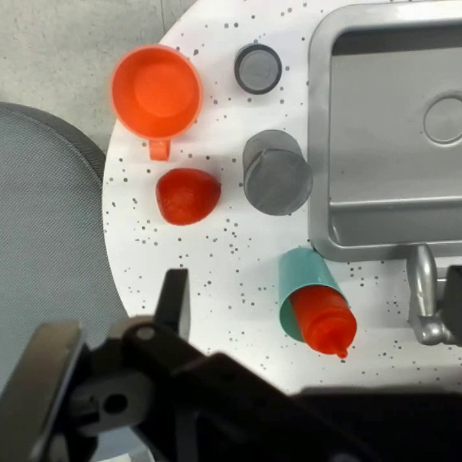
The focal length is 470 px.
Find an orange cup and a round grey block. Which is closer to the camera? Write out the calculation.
Orange cup: at (154, 82), depth ≈ 31.5 cm
Round grey block: at (278, 183), depth ≈ 28.0 cm
Depths: 28.0 < 31.5
Closer to the camera: round grey block
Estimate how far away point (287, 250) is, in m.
0.374
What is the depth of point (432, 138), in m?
0.394
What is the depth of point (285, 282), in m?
0.334
